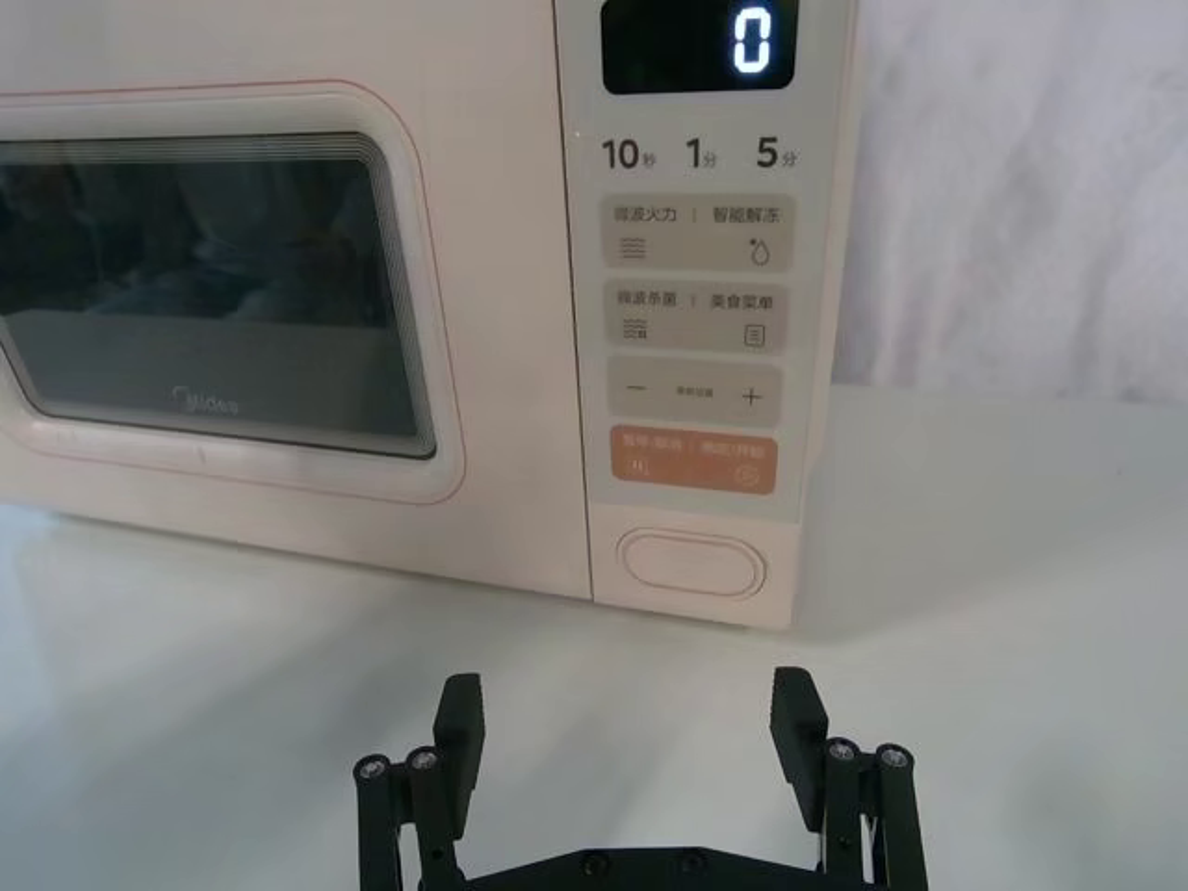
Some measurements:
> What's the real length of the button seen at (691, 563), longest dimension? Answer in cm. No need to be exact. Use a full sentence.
The length of the button seen at (691, 563) is about 6 cm.
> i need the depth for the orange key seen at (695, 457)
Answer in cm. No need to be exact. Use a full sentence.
The distance from the camera to the orange key seen at (695, 457) is 26 cm.
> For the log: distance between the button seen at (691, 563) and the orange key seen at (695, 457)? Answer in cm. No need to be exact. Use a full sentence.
The vector from the button seen at (691, 563) to the orange key seen at (695, 457) has a length of 5 cm.
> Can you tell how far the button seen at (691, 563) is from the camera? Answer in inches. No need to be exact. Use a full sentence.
In camera coordinates, the button seen at (691, 563) has a depth of 11 in.
